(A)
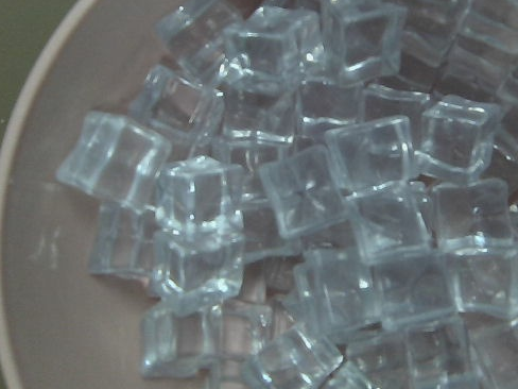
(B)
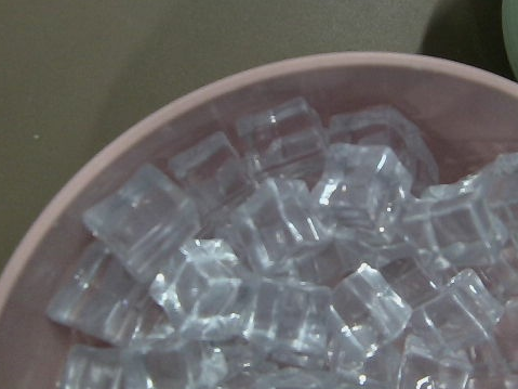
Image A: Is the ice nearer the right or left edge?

left

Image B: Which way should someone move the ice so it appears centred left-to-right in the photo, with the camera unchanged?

right

